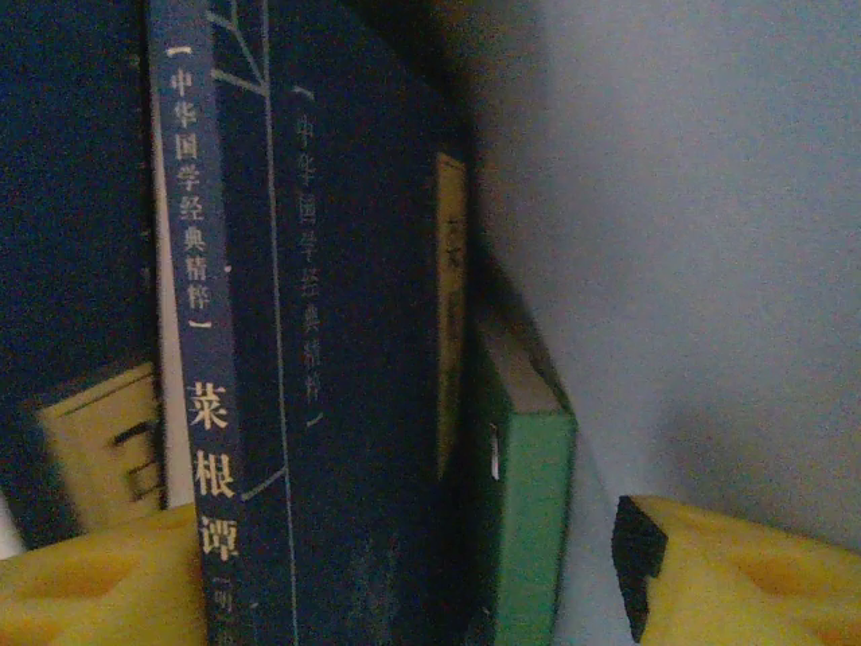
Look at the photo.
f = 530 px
Question: What's the along-axis gap between the gripper tips and the navy book at pixel 315,178 (inches)? Return JSON.
Answer: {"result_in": 0.6}

Question: Left of the end effector or right of it, where's the navy book at pixel 315,178? Return JSON.
Answer: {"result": "left"}

